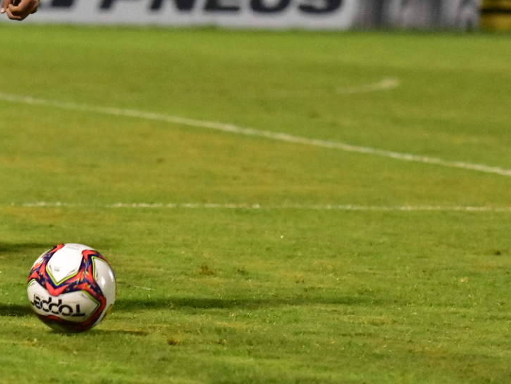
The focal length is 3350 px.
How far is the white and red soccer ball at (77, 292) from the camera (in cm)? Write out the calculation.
Edges: (27, 287), (116, 287)
Physical span ≈ 29.6 cm
Apparent span = 116 - 27 = 89 px
Distance from the camera = focal length × physical span / apparent span = 3350 × 29.6 / 89 = 1114.2 cm
